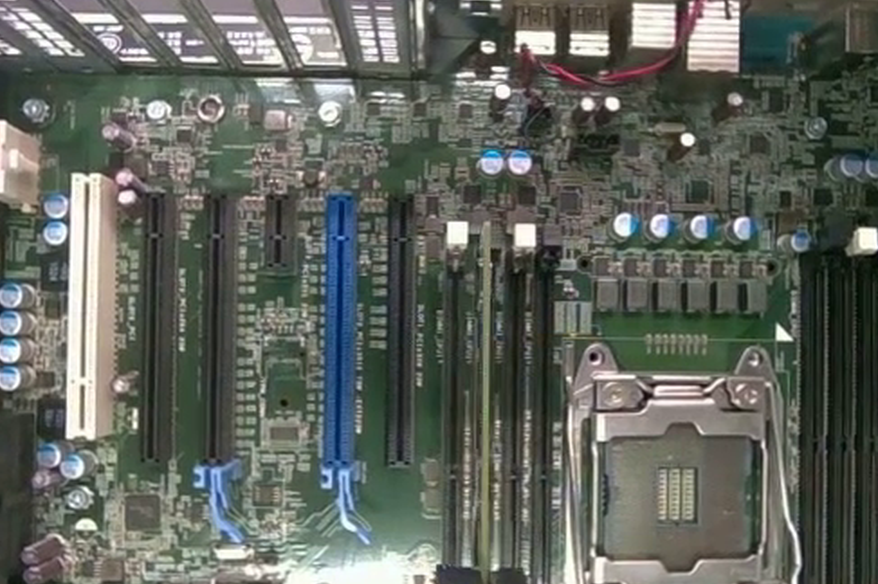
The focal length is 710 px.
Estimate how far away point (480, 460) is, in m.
0.242
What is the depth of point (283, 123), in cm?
24.4
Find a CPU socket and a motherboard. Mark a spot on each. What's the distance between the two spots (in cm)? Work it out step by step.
CPU socket: at (676, 507), depth ≈ 24.4 cm
Motherboard: at (356, 337), depth ≈ 24.3 cm
Difference across the image ≈ 12.5 cm
Depth difference = 24.4 − 24.3 = 0.1 cm
Total distance = √(difference across the image² + depth difference²) = √(12.5² + 0.1²) = 12.5 cm
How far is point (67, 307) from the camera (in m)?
0.239
